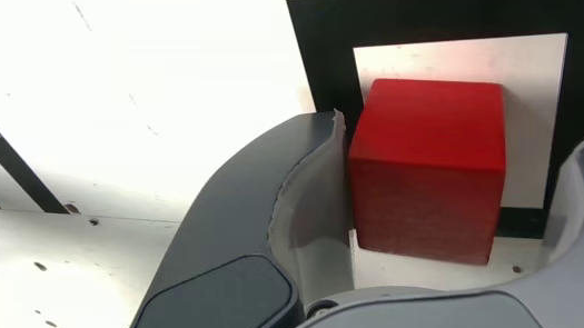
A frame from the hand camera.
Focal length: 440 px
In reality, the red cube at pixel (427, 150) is 3.8 cm wide.
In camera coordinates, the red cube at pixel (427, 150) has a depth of 11.2 cm.
